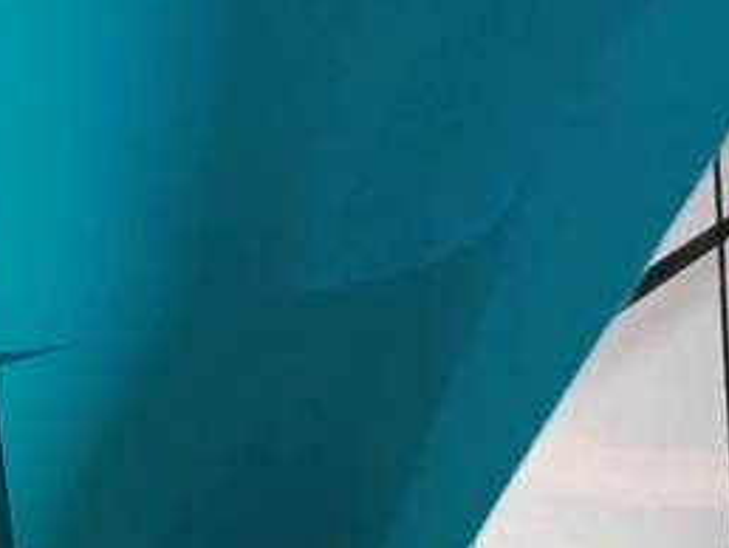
Distance of point (713, 317) from the lens?
8.0 in
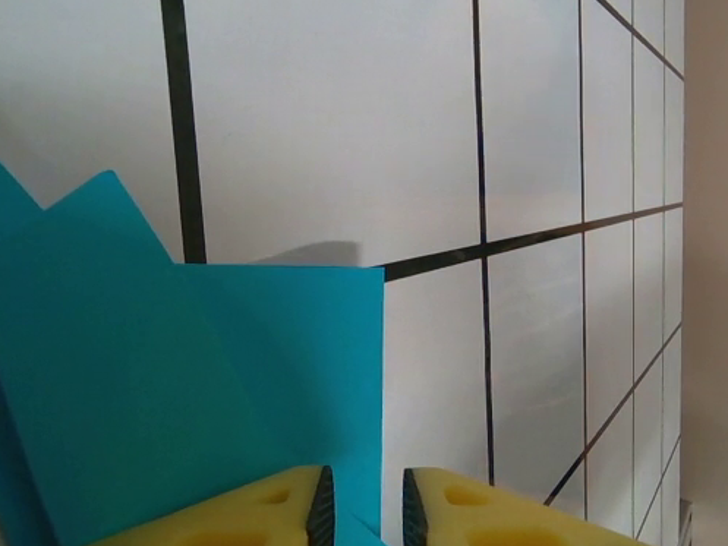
Distance of point (580, 384) from the lens?
9.8 in
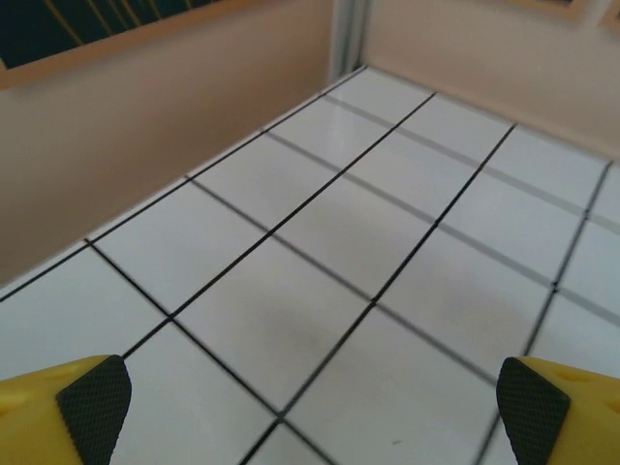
Distance of point (517, 342) from the lens?
10.2 in
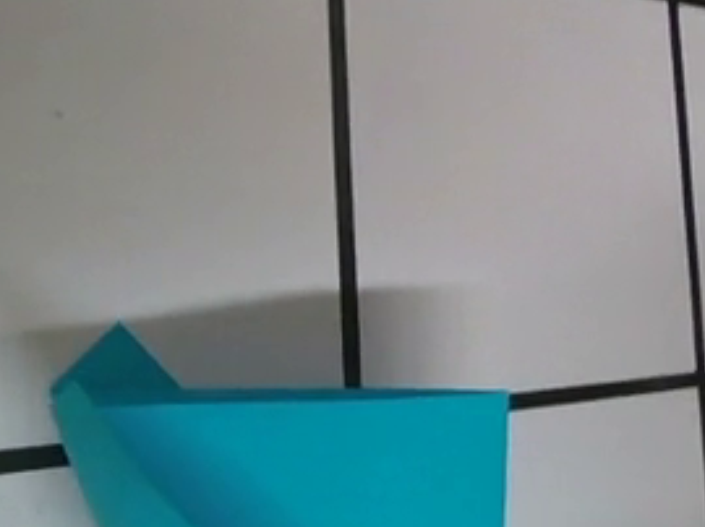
Distance of point (1, 152) from the lens?
7.0 in
